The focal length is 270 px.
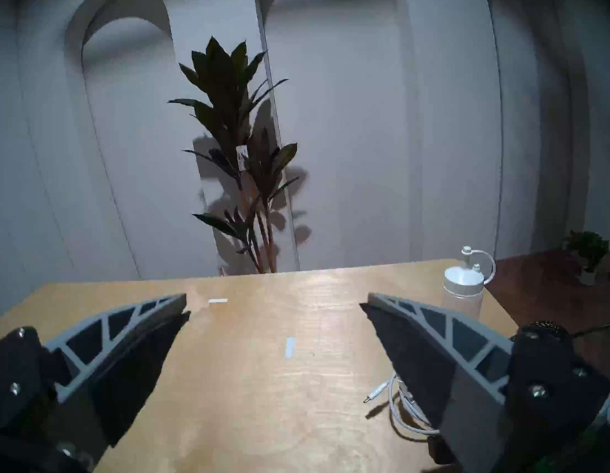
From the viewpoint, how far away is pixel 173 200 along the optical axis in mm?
1783

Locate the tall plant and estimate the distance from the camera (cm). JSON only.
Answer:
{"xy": [240, 147], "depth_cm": 133.2}

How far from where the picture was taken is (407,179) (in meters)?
1.743

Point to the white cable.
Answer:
(392,404)

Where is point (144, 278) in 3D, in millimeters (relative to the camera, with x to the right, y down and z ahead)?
(-1282, 350, 2027)

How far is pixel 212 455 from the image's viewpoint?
0.275 meters

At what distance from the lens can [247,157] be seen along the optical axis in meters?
1.376

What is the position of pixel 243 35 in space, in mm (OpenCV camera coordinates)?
(-314, -1064, 1267)

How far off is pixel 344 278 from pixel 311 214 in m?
1.280

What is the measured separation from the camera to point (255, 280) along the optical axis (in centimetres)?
63.2

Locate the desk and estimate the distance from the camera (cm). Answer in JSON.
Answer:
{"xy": [259, 408], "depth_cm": 33.2}

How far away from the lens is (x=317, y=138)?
5.446 feet

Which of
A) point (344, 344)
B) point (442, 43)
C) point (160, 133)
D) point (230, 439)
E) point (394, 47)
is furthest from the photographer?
point (160, 133)

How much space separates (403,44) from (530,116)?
3.303 feet

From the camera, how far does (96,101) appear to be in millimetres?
1526

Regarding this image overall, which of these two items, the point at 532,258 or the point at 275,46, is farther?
the point at 532,258

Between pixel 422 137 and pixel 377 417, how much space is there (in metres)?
1.497

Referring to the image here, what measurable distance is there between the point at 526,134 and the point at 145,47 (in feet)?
8.385

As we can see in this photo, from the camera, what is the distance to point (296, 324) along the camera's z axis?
47.8 centimetres

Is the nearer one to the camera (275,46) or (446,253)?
(275,46)
